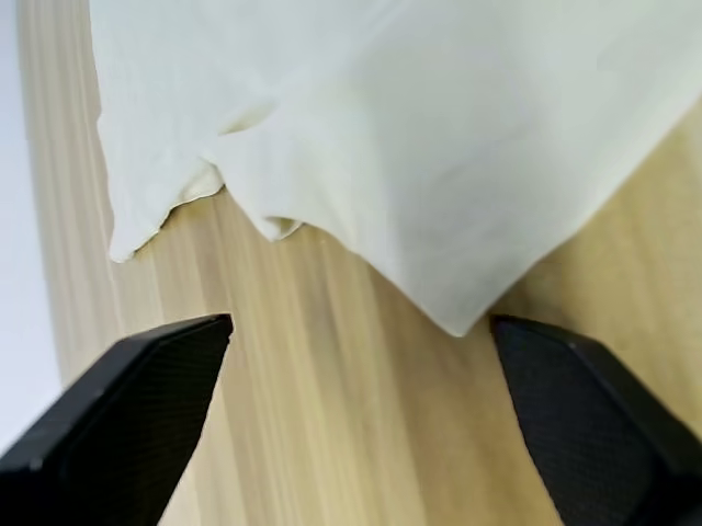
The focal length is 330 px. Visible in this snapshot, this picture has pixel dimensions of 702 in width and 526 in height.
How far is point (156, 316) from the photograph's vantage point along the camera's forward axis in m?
0.232

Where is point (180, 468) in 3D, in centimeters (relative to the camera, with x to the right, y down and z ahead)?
(-3.9, 4.0, 7.4)

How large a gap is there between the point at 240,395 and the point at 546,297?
153 millimetres

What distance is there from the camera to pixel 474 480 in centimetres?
10.1

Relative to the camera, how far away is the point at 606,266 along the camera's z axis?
0.082 m

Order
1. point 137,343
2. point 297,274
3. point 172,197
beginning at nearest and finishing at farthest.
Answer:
point 137,343, point 297,274, point 172,197

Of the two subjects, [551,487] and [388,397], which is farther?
[388,397]

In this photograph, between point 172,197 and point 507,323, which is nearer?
point 507,323

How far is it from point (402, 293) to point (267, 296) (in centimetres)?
7.4

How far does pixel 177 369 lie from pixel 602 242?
10.3 centimetres

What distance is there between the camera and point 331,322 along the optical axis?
0.437 feet

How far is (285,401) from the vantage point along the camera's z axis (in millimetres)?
155

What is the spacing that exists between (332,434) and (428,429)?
0.152 feet

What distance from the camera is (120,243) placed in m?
0.261

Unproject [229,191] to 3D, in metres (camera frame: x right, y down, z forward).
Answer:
(-0.062, -0.047, 0.163)

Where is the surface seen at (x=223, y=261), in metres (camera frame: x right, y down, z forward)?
(-0.072, -0.013, 0.178)

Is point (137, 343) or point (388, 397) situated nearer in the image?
point (137, 343)

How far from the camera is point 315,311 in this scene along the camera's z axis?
0.455 ft

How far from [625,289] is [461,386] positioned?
0.162 ft

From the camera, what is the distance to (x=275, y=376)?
159mm

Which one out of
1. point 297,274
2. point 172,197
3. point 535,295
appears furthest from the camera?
point 172,197

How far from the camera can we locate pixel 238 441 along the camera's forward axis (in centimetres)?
18.0

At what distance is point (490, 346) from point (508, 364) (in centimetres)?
1.7
